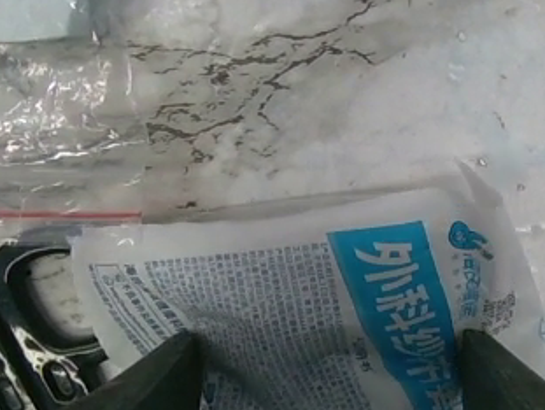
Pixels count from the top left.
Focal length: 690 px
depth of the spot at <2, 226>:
158 millimeters
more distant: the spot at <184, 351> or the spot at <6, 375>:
The spot at <6, 375>
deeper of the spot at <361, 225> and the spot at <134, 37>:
The spot at <134, 37>
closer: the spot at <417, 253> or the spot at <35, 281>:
The spot at <417, 253>
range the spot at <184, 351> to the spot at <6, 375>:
52 millimeters
